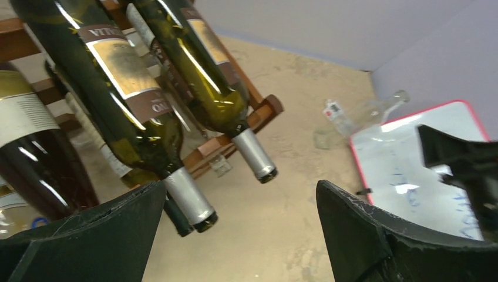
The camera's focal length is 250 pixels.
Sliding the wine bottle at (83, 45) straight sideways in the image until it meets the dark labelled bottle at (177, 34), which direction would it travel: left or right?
Right.
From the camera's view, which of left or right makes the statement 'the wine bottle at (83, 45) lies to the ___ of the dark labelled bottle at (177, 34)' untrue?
Right.
